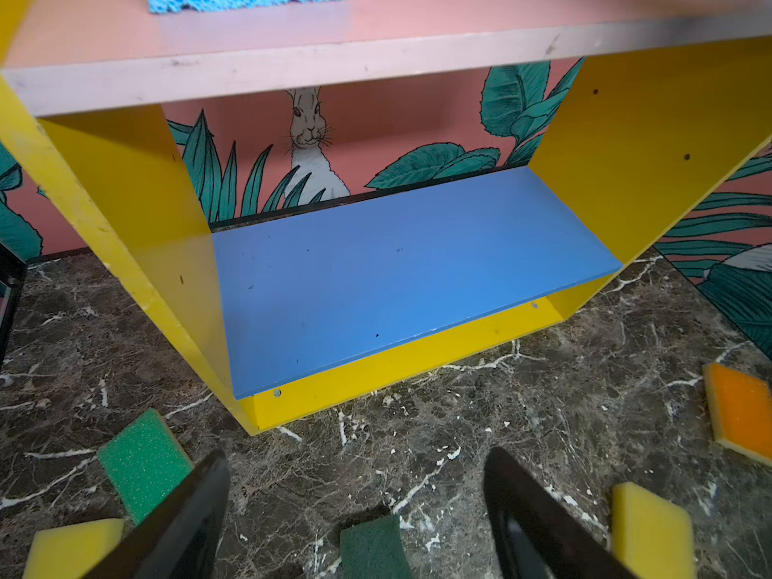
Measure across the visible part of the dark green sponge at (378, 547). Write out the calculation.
Actual size ≈ 6.5 cm
Edges: (341, 551), (402, 546)
Size in pixels = √((402 - 341)² + (551 - 546)²) = 61 px
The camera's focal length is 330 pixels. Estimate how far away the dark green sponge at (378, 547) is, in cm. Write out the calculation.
Distance from the camera = focal length × actual size / size in pixels = 330 × 6.5 / 61 = 35.2 cm
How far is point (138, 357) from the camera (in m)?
0.466
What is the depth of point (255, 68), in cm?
10.7
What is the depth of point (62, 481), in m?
0.379
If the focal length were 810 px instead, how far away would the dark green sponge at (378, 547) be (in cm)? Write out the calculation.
Distance from the camera = focal length × actual size / size in pixels = 810 × 6.5 / 61 = 86.3 cm
